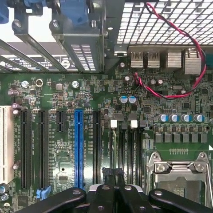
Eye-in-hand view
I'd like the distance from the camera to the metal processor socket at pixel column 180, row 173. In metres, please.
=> 0.197m.
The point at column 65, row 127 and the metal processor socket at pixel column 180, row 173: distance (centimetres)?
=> 14.1cm.
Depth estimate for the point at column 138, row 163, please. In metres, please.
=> 0.203m.
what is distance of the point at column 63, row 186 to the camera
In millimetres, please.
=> 203mm.
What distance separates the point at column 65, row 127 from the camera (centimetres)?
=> 20.1cm.
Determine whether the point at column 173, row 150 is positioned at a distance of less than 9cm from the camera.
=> No.
